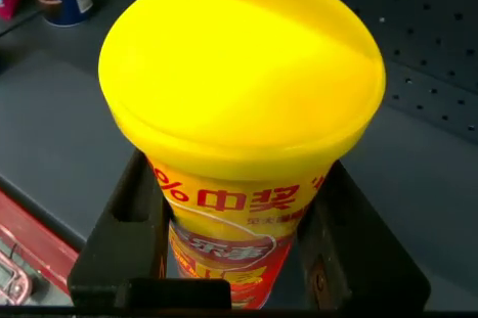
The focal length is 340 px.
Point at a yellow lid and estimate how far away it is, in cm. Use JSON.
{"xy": [244, 79], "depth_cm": 6.9}
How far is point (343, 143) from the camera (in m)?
0.063
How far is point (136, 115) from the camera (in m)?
0.065
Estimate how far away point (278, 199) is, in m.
0.074
